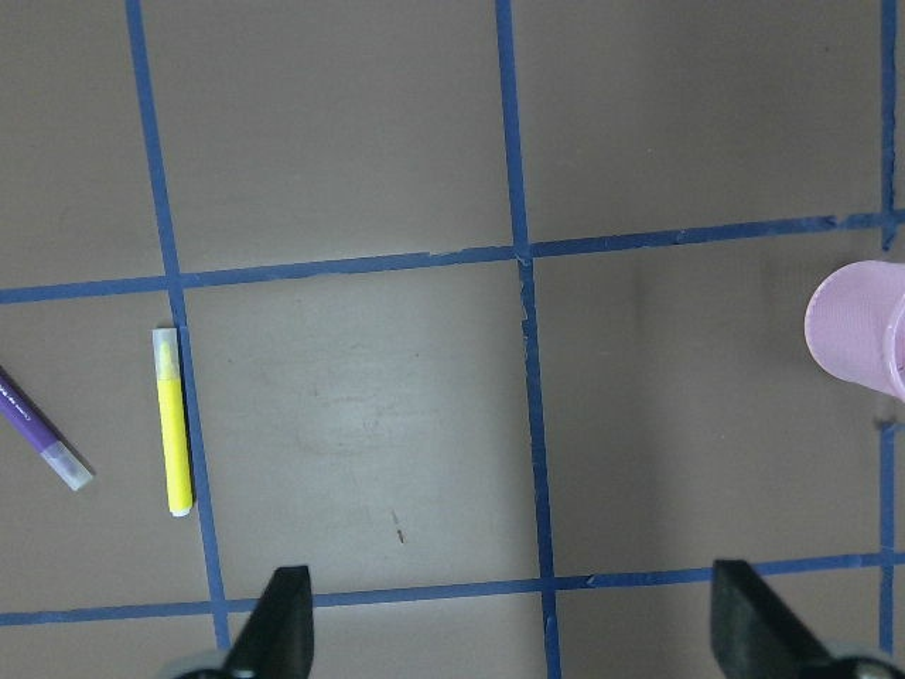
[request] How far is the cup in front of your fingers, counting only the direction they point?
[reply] about 22.4 centimetres
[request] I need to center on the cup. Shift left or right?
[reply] right
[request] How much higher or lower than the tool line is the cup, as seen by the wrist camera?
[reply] up by 3.9 centimetres
